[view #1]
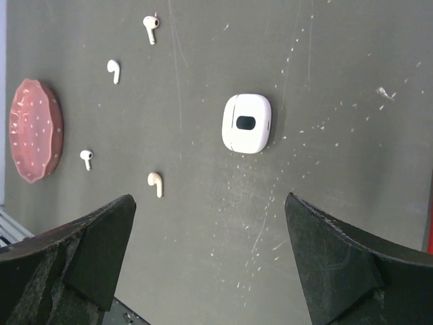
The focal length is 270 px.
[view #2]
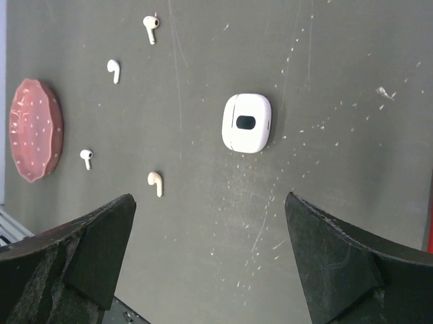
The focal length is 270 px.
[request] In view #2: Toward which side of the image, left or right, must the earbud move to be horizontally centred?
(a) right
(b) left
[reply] (a) right
